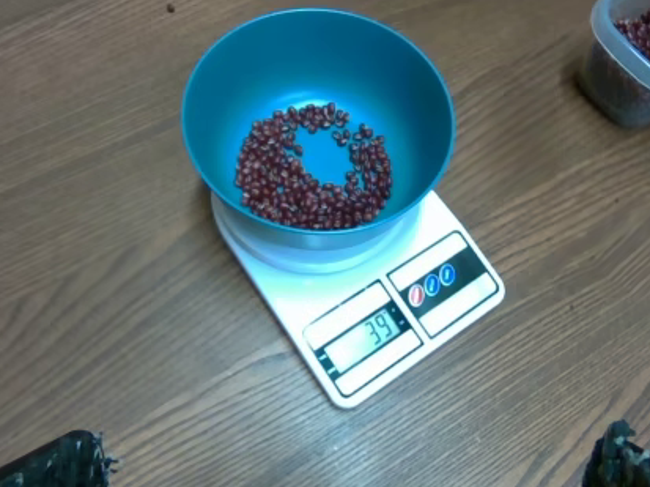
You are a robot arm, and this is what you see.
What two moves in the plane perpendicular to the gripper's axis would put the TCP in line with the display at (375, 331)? Right: 0.5 in, then down: 4.5 in.
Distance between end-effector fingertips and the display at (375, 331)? Around 10.1 in.
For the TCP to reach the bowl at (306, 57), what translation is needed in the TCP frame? Left: 1.4 in, then up: 2.1 in, then forward: 12.7 in.
